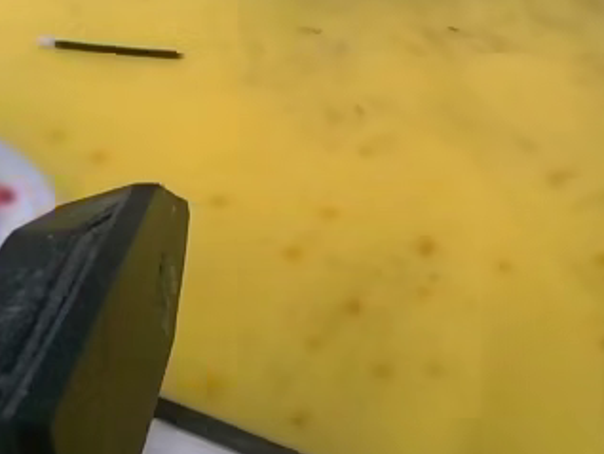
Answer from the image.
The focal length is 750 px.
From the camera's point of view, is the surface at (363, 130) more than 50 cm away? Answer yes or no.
No
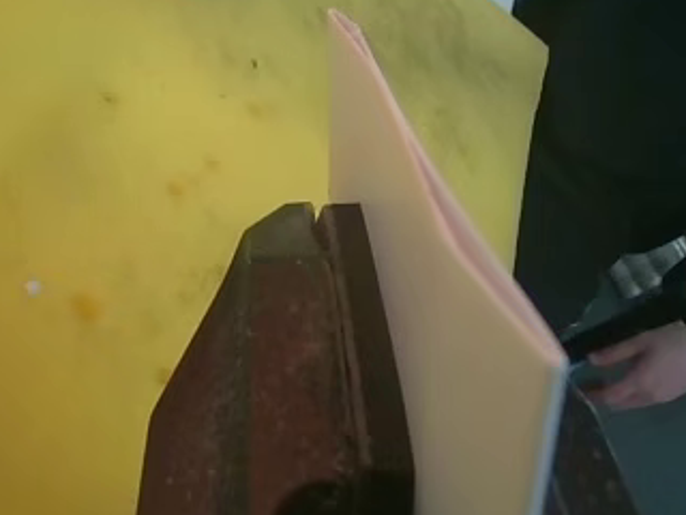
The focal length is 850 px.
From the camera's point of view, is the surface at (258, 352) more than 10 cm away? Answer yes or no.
No
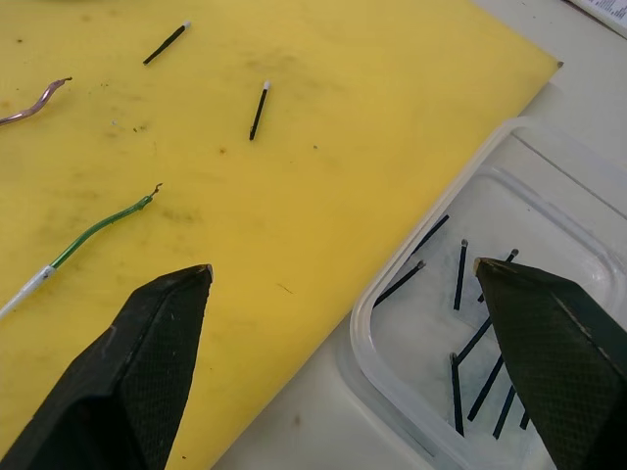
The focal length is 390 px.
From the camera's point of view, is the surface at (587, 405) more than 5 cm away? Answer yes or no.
Yes
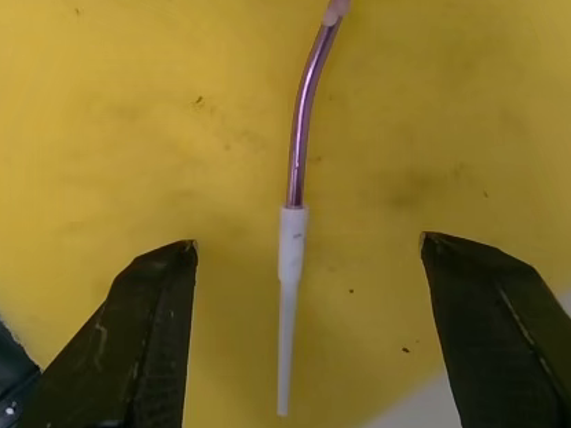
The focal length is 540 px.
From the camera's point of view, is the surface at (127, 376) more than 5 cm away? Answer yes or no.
Yes
